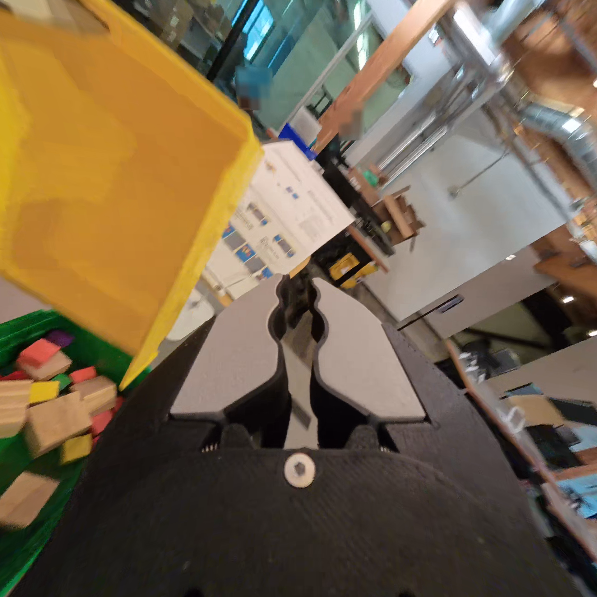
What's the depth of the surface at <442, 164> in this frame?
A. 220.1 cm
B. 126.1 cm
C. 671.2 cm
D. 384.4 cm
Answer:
D
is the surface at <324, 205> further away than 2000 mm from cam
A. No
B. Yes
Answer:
A
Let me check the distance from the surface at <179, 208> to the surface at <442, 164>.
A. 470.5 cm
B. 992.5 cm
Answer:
A
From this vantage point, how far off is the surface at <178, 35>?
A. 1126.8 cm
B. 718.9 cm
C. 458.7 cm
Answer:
C
